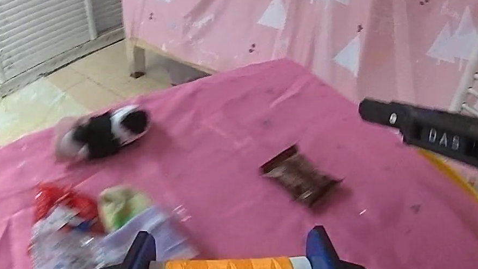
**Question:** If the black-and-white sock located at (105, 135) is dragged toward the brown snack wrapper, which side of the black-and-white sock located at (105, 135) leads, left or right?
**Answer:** right

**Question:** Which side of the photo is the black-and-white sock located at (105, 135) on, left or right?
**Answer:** left

